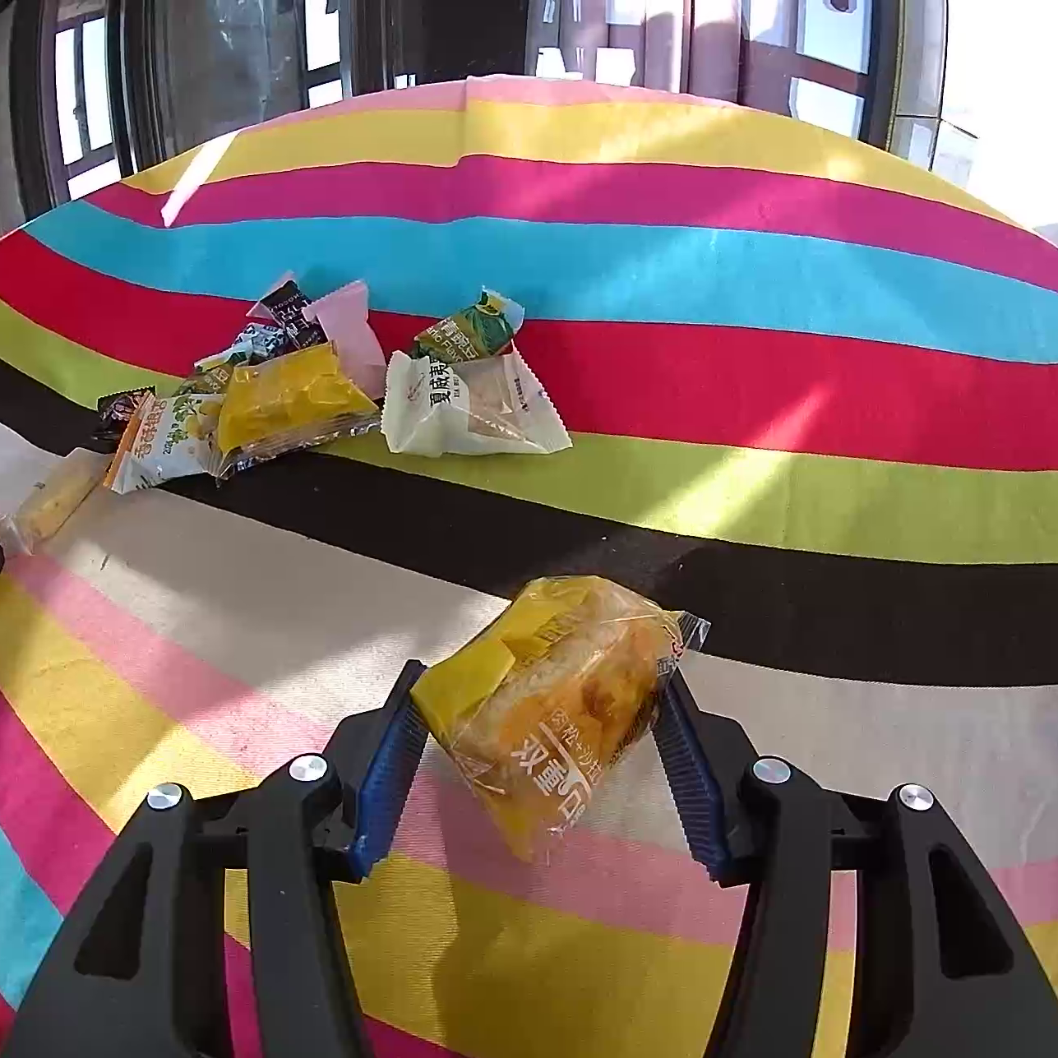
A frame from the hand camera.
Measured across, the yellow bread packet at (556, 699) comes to 3.9 cm.
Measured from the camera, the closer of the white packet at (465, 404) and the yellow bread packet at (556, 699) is the yellow bread packet.
